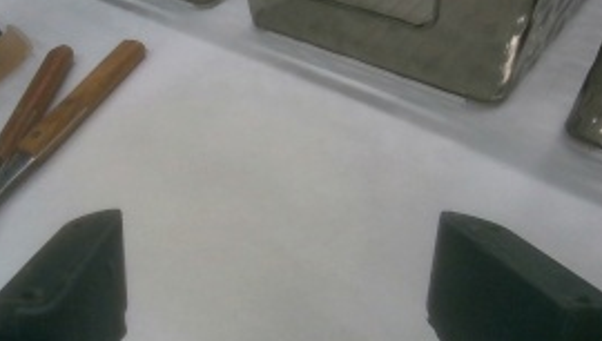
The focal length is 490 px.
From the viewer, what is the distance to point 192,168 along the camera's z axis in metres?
0.23

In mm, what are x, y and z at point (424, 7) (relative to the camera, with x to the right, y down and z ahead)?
(51, -68, 218)

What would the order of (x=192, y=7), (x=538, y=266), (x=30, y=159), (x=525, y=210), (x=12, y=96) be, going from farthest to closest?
1. (x=192, y=7)
2. (x=12, y=96)
3. (x=30, y=159)
4. (x=525, y=210)
5. (x=538, y=266)

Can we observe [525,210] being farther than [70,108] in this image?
No

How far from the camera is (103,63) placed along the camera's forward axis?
10.72 inches

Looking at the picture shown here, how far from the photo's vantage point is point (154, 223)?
8.15 inches

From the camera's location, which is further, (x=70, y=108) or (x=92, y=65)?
(x=92, y=65)

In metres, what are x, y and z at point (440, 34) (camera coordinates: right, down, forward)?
(0.058, -0.057, 0.221)

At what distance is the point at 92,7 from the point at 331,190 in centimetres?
24.0

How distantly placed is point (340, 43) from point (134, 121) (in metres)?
0.12

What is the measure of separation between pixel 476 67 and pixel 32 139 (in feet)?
0.70

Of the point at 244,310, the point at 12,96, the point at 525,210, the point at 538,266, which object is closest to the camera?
the point at 538,266

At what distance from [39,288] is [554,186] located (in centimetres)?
19.5

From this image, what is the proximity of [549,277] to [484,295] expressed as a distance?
0.01 metres

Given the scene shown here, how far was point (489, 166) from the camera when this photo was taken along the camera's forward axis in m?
0.21

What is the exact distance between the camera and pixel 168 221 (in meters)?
0.21

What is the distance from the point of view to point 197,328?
0.569 ft

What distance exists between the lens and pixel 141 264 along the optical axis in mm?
194

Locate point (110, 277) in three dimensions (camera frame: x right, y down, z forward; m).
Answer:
(-0.034, 0.019, 0.082)

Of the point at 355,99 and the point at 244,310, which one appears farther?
the point at 355,99

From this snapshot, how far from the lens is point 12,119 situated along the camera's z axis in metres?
0.25

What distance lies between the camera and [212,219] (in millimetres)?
206
